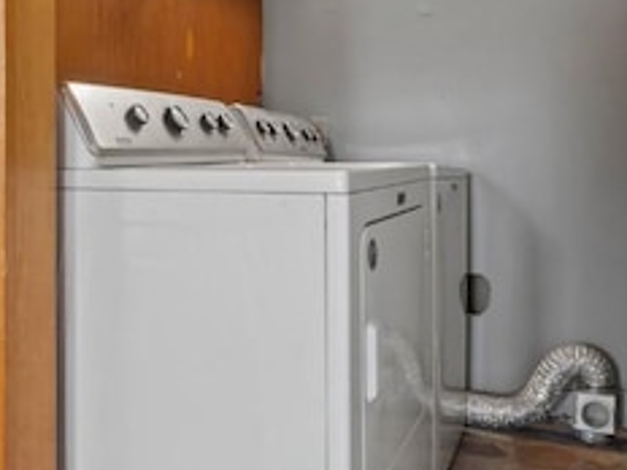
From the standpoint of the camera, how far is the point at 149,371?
1331 millimetres

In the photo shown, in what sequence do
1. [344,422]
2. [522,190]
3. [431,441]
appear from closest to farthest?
[344,422], [431,441], [522,190]

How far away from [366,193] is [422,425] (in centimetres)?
72

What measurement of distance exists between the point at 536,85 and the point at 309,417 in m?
1.98

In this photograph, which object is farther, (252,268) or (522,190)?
(522,190)

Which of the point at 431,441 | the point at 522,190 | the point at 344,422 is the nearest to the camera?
the point at 344,422

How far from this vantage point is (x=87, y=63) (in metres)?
1.75

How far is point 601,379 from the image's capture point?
2.64 meters

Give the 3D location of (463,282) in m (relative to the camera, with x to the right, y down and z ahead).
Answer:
(0.51, 0.15, 2.53)

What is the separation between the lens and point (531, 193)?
2806 millimetres

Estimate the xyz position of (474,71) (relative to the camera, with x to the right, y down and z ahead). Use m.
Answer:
(0.63, -0.66, 2.83)

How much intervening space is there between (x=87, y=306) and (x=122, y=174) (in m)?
0.27

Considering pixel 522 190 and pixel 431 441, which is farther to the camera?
pixel 522 190

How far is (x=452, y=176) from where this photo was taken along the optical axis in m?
2.14

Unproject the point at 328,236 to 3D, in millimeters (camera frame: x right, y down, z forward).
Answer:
(20, -2, 1193)

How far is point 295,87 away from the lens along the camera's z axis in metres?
3.01

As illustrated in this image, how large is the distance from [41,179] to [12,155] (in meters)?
0.11

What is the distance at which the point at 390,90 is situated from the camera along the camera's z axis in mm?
2924

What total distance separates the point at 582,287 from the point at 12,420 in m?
2.18

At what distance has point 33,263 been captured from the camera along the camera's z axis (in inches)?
49.8

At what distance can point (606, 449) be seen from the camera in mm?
2531

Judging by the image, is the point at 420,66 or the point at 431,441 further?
the point at 420,66

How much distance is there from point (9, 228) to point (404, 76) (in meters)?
2.04
